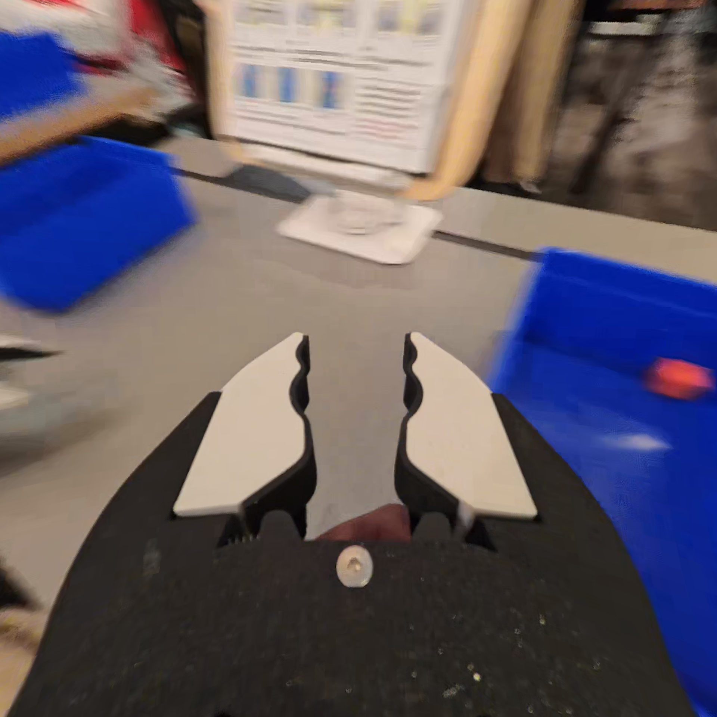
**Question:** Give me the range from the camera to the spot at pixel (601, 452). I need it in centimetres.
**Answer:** about 27.1 cm

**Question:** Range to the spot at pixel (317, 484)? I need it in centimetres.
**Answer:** about 26.9 cm

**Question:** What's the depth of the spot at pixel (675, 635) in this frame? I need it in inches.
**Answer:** about 7.8 in

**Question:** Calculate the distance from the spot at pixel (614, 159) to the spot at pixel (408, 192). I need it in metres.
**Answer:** about 2.813 m

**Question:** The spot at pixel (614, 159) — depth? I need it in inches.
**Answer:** about 84.4 in

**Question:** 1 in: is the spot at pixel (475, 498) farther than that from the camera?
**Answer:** yes

